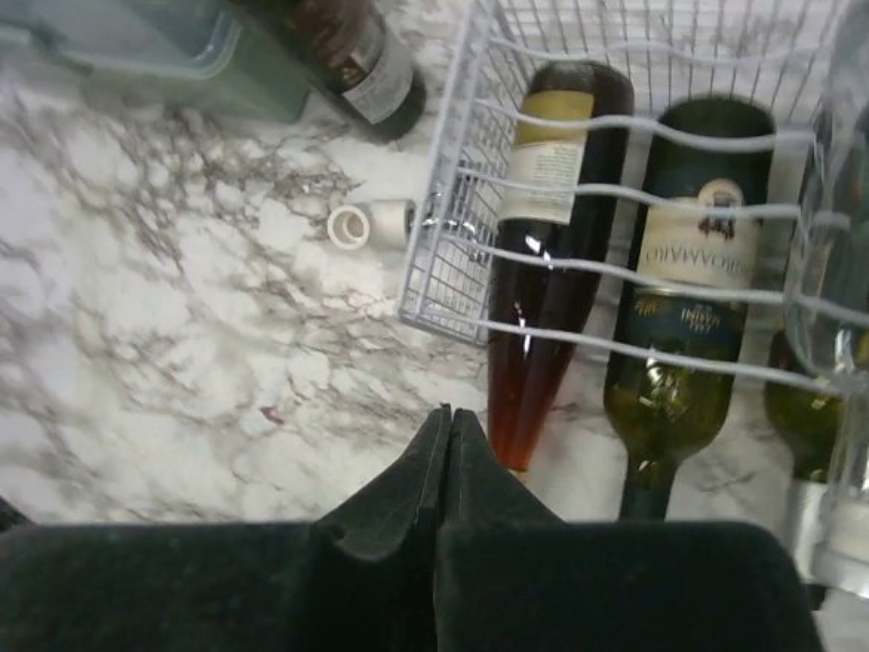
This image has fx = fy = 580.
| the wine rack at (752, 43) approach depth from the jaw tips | 348 mm. |
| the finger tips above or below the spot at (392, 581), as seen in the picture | Above. |
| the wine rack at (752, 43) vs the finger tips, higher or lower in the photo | Higher. |
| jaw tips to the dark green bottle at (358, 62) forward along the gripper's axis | 320 mm. |
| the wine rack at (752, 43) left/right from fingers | Right by 202 mm. |
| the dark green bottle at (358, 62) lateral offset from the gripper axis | Left by 75 mm. |
